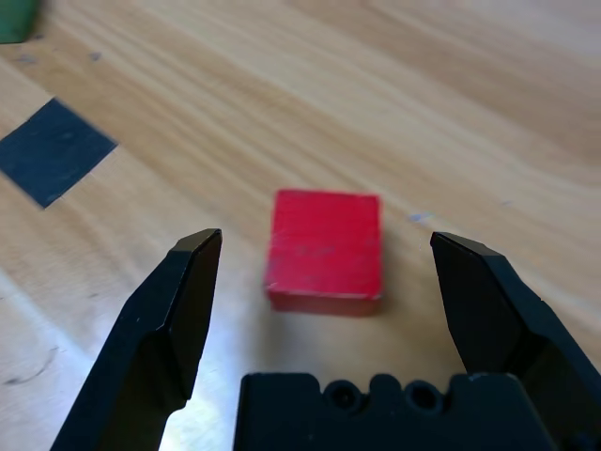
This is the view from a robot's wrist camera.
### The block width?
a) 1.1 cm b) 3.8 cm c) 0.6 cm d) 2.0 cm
b)

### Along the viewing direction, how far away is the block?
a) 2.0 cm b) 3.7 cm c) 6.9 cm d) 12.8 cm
d)

